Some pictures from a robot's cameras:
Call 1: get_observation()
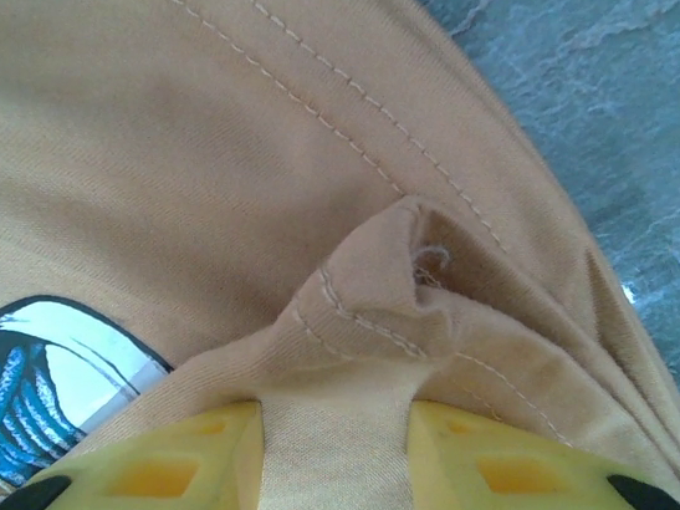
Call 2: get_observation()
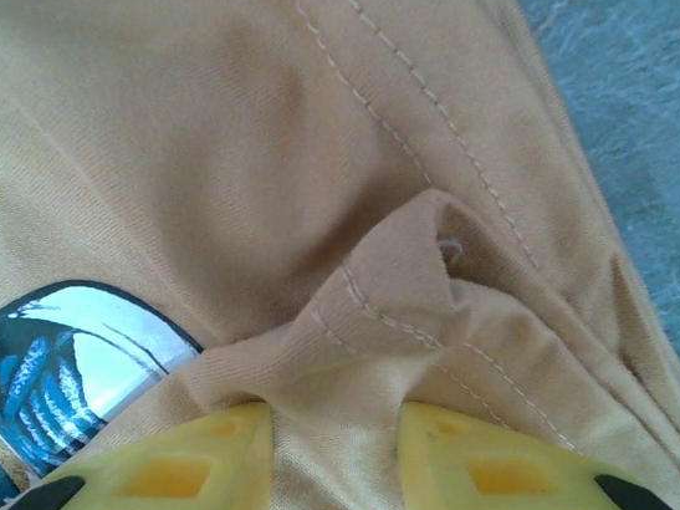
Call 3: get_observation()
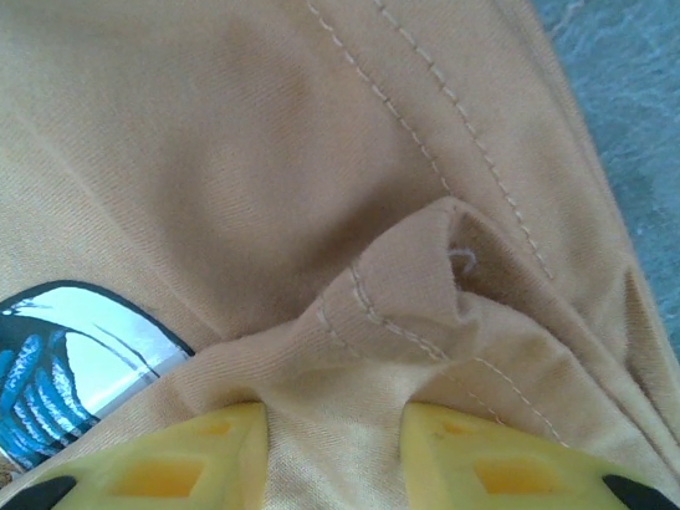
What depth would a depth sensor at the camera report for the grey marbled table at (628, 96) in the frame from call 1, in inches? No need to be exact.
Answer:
about 3 inches
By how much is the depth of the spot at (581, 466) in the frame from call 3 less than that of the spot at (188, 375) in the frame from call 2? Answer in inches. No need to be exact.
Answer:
1 inch
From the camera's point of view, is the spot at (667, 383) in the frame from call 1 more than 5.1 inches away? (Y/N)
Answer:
N
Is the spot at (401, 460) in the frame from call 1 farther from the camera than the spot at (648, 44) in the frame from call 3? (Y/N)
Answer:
Y
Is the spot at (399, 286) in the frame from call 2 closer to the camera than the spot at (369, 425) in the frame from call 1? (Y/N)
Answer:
Y
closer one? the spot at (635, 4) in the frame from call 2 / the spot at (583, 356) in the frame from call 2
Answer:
the spot at (635, 4) in the frame from call 2
